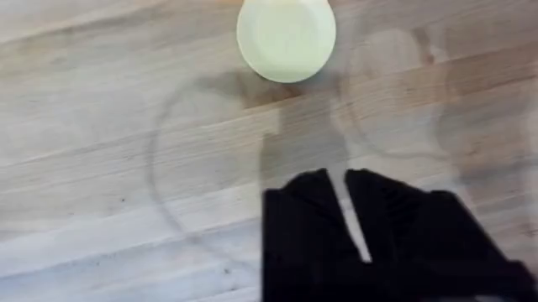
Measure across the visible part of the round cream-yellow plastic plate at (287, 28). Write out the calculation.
Physical size ≈ 11.3 cm
Opposite edges: (238, 41), (334, 41)
Size in the image = 334 − 238 = 96 px
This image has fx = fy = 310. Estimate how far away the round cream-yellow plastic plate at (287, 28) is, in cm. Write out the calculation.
Depth = focal length × physical size ÷ size in the image = 310 × 11.3 ÷ 96 = 36.5 cm
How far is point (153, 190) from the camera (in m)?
0.385
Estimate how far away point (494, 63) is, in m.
0.374
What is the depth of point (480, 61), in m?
0.373
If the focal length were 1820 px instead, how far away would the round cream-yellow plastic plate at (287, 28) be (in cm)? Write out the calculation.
Depth = focal length × physical size ÷ size in the image = 1820 × 11.3 ÷ 96 = 214.2 cm
